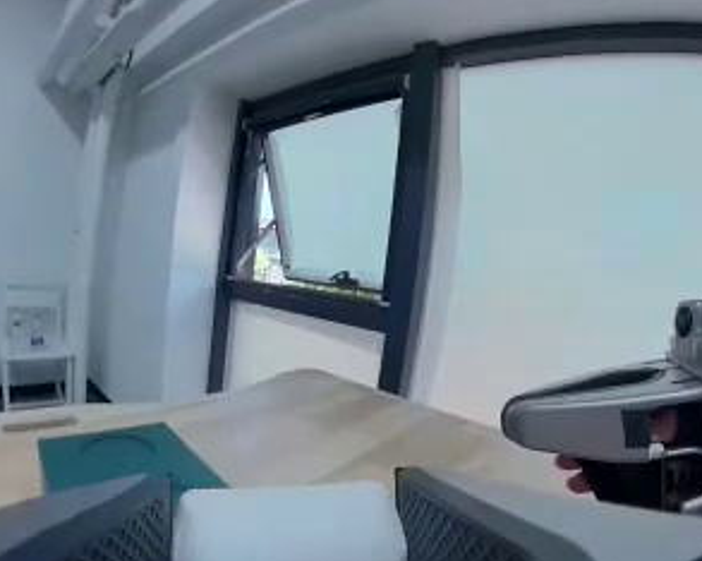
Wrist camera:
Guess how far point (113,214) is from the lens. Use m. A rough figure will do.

Around 1.9 metres

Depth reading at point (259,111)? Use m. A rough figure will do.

Around 1.6 metres

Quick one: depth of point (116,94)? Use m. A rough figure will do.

Around 1.6 metres

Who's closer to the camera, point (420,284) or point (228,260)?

Point (420,284)

